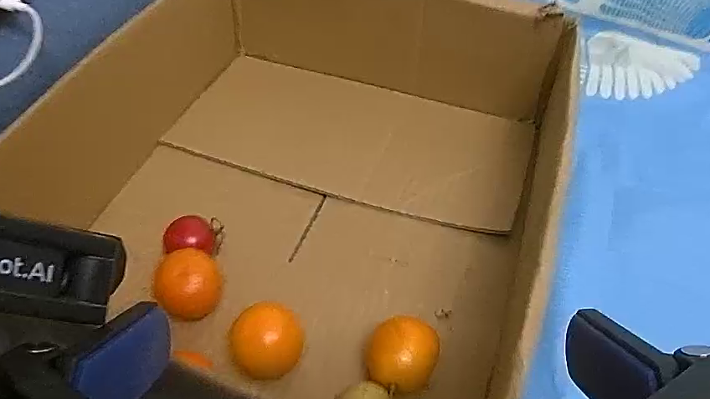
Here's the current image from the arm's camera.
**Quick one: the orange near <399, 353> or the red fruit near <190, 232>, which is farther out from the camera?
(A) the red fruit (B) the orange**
A

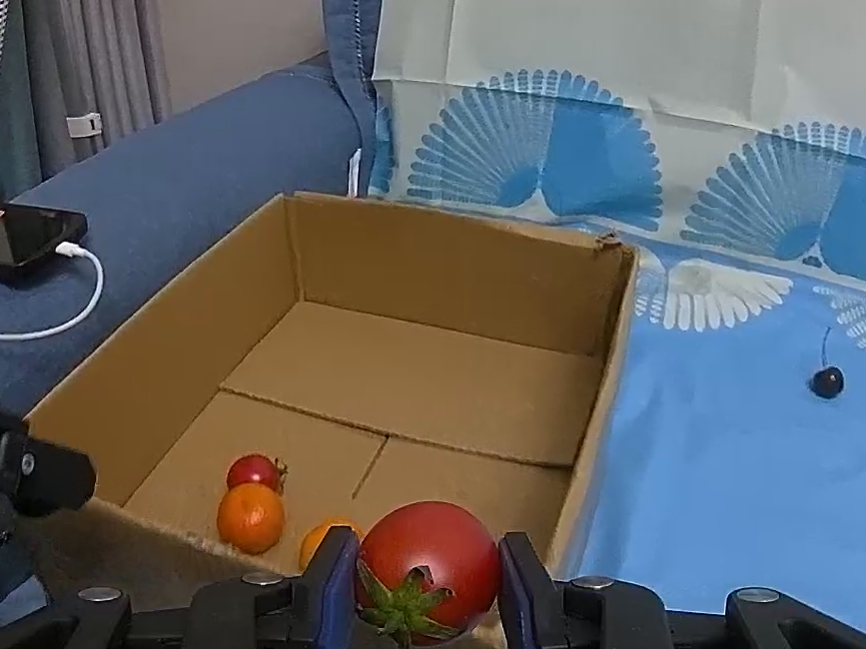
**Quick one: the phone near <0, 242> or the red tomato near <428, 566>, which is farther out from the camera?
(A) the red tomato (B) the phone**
B

